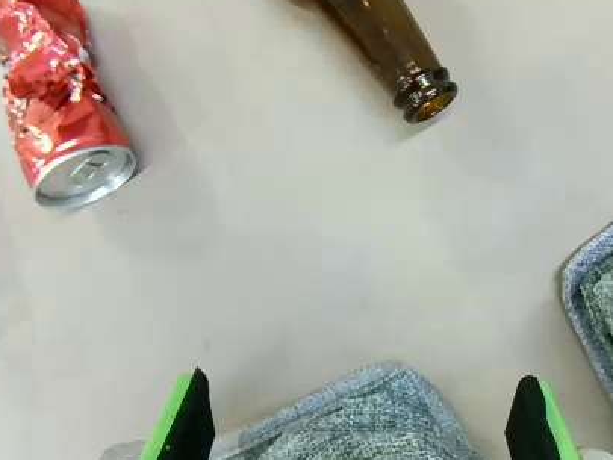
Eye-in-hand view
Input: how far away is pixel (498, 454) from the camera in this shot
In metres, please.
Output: 0.219 m
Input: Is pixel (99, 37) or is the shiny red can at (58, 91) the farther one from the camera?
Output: pixel (99, 37)
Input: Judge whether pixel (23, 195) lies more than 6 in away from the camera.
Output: yes
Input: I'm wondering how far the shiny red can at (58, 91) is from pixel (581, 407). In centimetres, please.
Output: 27.9 cm
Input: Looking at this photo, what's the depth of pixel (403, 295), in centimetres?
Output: 23.6 cm
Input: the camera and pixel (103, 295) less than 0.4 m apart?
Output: yes
